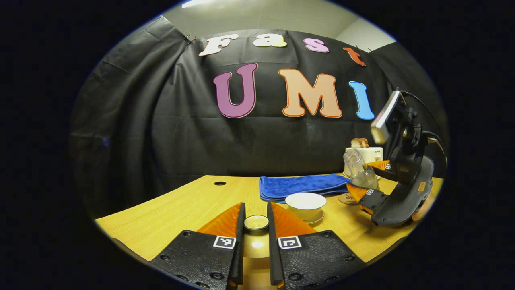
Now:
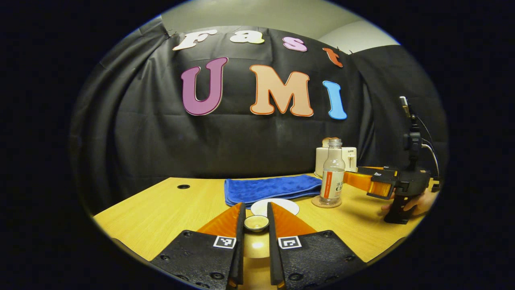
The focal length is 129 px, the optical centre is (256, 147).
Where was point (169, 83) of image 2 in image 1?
[203, 88]
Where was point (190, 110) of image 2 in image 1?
[226, 113]
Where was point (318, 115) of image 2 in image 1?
[347, 116]
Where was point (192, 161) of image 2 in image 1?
[228, 160]
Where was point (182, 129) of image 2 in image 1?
[218, 130]
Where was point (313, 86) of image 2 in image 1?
[340, 87]
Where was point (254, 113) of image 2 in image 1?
[286, 116]
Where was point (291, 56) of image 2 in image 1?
[315, 58]
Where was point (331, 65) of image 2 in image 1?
[354, 65]
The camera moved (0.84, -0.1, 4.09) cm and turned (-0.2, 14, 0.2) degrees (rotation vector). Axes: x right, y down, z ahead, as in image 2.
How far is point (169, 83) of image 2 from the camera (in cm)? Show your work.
In image 1: (203, 88)
Lens distortion: too large to triangulate
Depth by eye ≈ 49.1 cm
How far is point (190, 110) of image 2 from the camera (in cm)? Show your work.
In image 1: (226, 113)
Lens distortion: too large to triangulate
Depth by eye ≈ 52.9 cm
